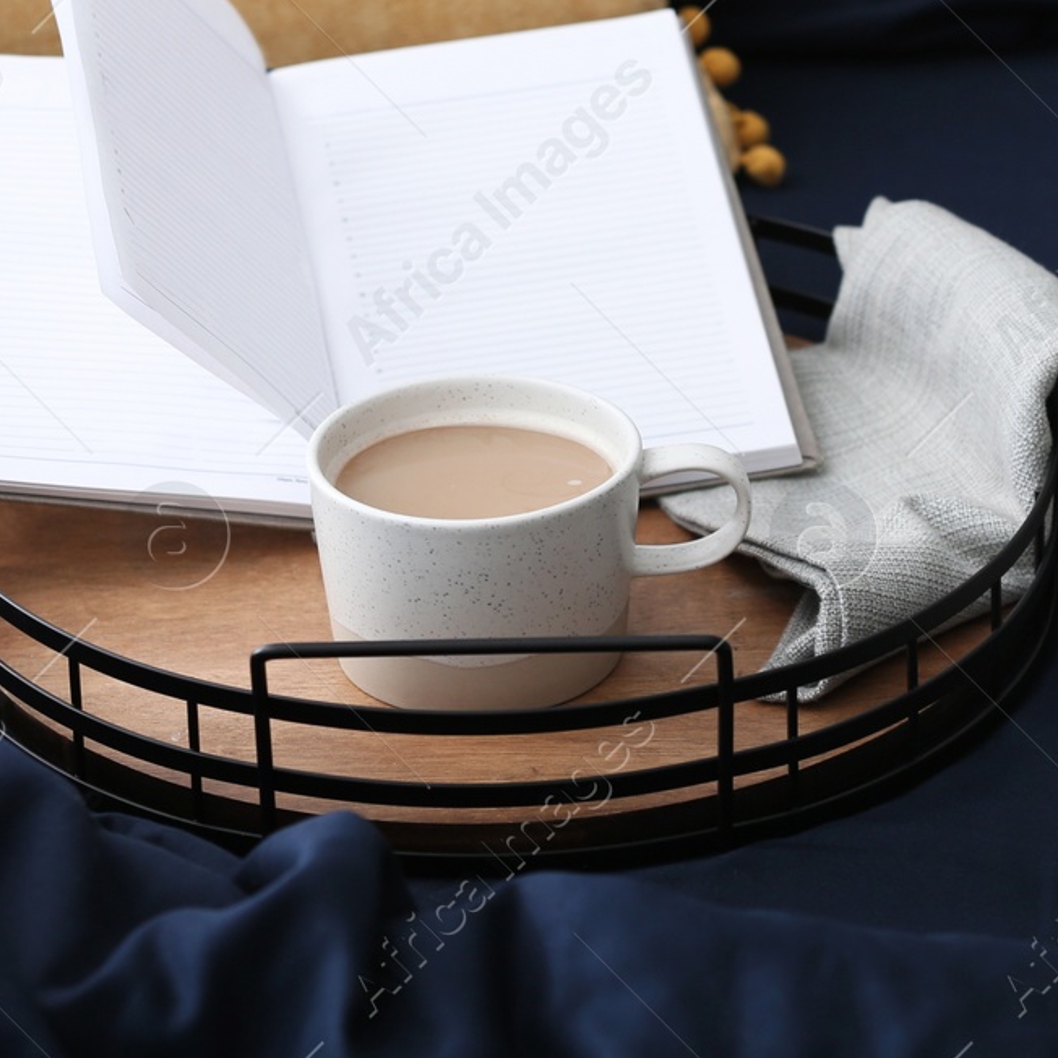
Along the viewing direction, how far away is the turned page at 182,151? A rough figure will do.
Roughly 115 centimeters from the viewpoint.

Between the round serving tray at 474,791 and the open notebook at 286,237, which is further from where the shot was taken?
The open notebook.

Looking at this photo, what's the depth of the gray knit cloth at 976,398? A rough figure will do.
Roughly 114 centimeters.

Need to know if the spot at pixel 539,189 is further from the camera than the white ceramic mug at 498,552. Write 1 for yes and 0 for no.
1

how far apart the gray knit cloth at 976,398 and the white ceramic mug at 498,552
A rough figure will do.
About 20 centimeters apart.

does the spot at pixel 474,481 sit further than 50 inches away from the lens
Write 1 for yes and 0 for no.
0

